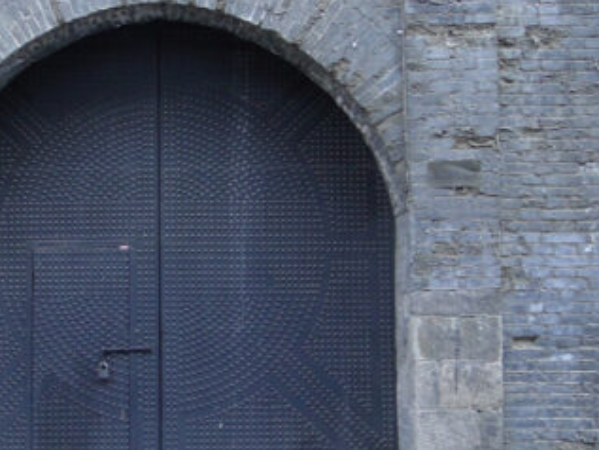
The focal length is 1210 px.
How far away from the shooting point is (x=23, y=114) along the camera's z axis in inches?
327

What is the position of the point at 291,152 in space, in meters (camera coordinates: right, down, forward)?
(-0.06, -0.51, 8.47)

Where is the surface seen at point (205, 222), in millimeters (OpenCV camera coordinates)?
(-655, -20, 8334)

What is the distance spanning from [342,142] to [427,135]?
2.71 ft

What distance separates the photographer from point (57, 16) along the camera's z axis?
306 inches

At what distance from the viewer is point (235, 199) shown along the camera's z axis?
8376mm

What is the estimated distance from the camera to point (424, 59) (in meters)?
7.89

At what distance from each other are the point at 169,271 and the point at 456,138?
2.12 m

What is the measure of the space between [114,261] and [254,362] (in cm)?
119

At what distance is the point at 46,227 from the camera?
324 inches

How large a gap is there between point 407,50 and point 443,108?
442mm

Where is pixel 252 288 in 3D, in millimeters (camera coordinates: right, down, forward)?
(-328, 438, 8337)

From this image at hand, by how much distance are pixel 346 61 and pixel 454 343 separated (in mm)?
1935

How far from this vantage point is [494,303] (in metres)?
7.78

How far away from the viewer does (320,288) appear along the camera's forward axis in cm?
840

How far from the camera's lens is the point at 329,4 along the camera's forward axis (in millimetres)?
7958

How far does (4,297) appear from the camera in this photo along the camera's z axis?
8180 millimetres

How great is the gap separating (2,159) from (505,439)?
386cm
